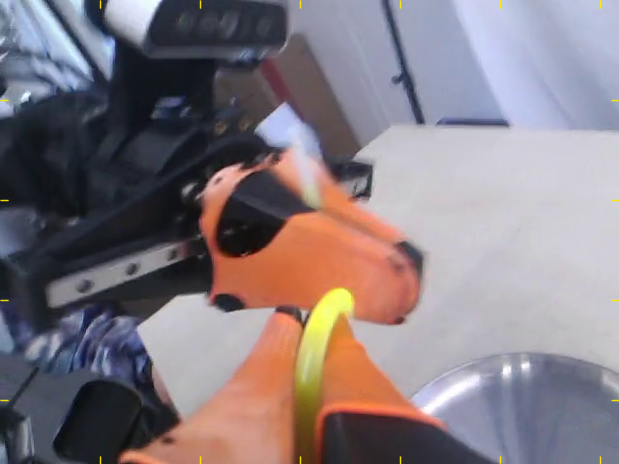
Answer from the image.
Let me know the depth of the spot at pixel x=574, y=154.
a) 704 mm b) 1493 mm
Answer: a
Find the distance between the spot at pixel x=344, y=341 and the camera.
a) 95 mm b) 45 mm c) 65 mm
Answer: a
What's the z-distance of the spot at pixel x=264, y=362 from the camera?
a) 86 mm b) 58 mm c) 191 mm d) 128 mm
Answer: a
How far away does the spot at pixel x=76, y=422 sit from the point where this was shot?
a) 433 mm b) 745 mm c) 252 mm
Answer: a
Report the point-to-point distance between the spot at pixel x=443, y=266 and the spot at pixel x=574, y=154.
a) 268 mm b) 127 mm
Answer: a
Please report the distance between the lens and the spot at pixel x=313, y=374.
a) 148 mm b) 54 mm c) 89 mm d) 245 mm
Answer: c
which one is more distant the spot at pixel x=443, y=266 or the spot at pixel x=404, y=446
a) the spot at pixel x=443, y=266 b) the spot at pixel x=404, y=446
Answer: a
